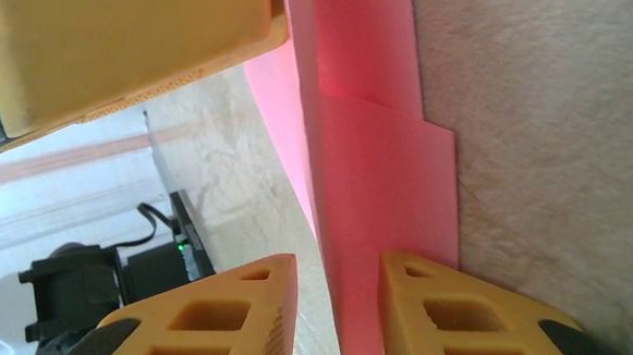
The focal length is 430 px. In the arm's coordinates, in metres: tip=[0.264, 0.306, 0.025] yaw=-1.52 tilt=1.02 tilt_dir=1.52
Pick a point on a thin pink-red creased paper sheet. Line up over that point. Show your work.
Thin pink-red creased paper sheet: pixel (337, 92)
Going straight down, the gripper lands at: (360, 261)
Error right in the image ≈ -0.014 m
Error up in the image ≈ 0.036 m
Image right, in the arm's axes = (cos(yaw), sin(yaw)) = (cos(-1.52), sin(-1.52)) = (0.051, -0.999)
Image up, in the arm's axes = (-sin(yaw), cos(yaw)) = (0.999, 0.051)
Move = error right * image right + error up * image up = -0.014 * (0.051, -0.999) + 0.036 * (0.999, 0.051) = (0.035, 0.016) m
Target = tip + move = (0.264, 0.306) + (0.035, 0.016) = (0.299, 0.322) m
Length of the move = sqrt(0.035^2 + 0.016^2) = 0.038 m
Lined up already (within 0.02 m)? 0.038 >= 0.02, so no
